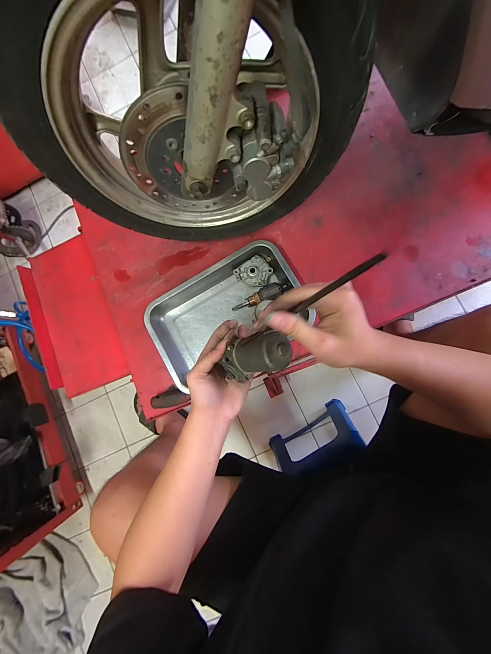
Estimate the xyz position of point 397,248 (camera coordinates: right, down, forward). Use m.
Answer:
(0.312, -0.162, 0.531)

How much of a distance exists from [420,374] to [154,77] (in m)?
0.462

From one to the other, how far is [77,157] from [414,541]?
0.579m

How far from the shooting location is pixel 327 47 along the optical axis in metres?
0.258

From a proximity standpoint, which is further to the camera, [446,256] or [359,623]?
[446,256]

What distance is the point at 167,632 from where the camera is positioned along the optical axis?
0.848ft

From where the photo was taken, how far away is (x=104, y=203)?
0.424m

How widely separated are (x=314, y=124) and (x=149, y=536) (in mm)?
559

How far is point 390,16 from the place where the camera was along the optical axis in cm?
32.6

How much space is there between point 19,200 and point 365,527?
1.512m

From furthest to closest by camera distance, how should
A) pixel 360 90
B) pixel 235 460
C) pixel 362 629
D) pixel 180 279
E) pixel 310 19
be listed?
1. pixel 180 279
2. pixel 235 460
3. pixel 360 90
4. pixel 310 19
5. pixel 362 629

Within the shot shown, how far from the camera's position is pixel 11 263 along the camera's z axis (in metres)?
1.052

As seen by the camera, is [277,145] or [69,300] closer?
[277,145]

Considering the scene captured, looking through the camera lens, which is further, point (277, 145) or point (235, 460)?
point (235, 460)

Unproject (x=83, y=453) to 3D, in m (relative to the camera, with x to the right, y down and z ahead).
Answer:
(-0.580, 0.453, 0.924)

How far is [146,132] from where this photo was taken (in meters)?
0.301

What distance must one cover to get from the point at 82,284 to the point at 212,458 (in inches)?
20.65

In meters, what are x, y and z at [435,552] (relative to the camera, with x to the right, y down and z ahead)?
(0.161, 0.191, 0.219)

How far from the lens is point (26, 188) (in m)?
1.057

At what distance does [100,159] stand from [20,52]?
13.8 cm

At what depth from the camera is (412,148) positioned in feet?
1.790

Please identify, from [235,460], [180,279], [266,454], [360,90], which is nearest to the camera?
[360,90]

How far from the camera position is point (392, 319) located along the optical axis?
1.714 ft
